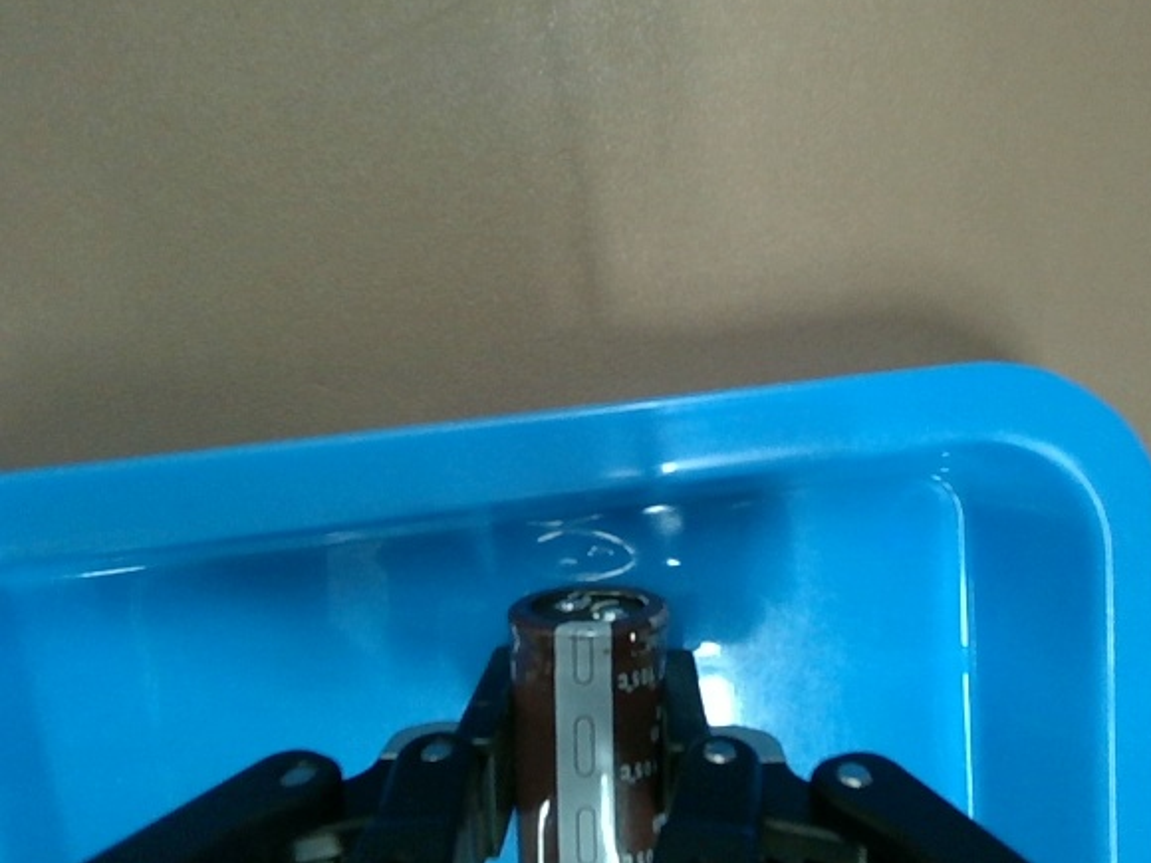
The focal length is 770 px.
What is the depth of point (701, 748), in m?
0.12
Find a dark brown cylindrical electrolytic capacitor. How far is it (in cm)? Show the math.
Location: (588, 643)
Edges: (516, 741), (659, 741)
Apparent size = 659 - 516 = 143 px
Real size ≈ 2.4 cm
Depth = focal length × real size / apparent size = 770 × 2.4 / 143 = 12.9 cm
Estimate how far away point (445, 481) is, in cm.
12.0
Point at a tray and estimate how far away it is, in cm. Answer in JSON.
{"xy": [909, 564], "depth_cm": 16.4}
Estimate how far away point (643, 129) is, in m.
0.15
